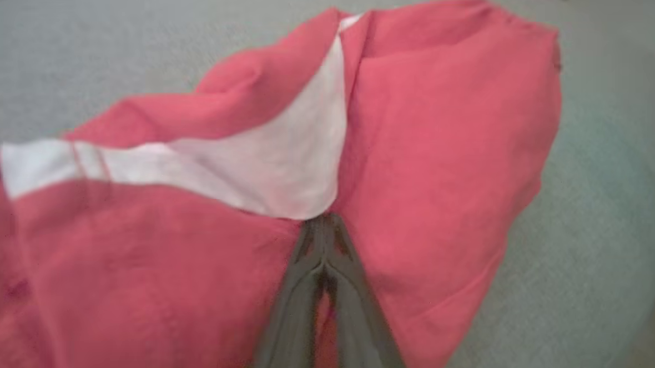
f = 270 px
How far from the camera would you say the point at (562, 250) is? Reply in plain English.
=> Measured from the camera, the point at (562, 250) is 15.4 cm away.
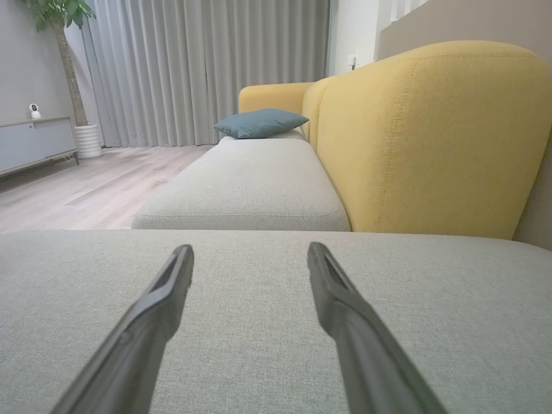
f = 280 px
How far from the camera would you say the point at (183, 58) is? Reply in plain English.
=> Measured from the camera, the point at (183, 58) is 348.3 cm away.
